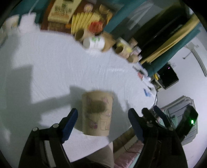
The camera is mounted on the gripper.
will need to grip the brown paper cup seen at (97,113), how wide is it
No need to be exact. Reply in plain English.
Answer: It's about 6 cm across.
Seen from the camera, which is farther off, the white tablecloth seen at (54,72) or the brown paper cup seen at (97,113)? Reply in plain English.
Answer: The white tablecloth.
